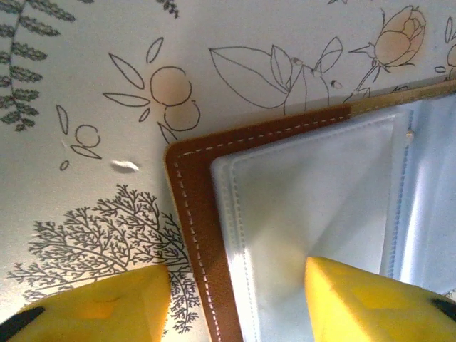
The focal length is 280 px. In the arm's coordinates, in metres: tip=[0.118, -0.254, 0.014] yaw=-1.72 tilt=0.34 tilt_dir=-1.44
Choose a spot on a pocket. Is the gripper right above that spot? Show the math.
Pocket: pixel (313, 199)
Spot straight below the gripper: (235, 273)
Error right in the image ≈ 0.022 m
Error up in the image ≈ 0.028 m
Image right, in the arm's axes = (cos(yaw), sin(yaw)) = (cos(-1.72), sin(-1.72)) = (-0.149, -0.989)
Image up, in the arm's axes = (-sin(yaw), cos(yaw)) = (0.989, -0.149)
Move = error right · image right + error up · image up = 0.022 · (-0.149, -0.989) + 0.028 · (0.989, -0.149) = (0.024, -0.026) m
Target = tip + move = (0.118, -0.254) + (0.024, -0.026) = (0.142, -0.280) m
Distance to move = √(0.024² + (-0.026)²) = 0.035 m
Lined up (within 0.02 m)? 0.035 ≥ 0.02, so no
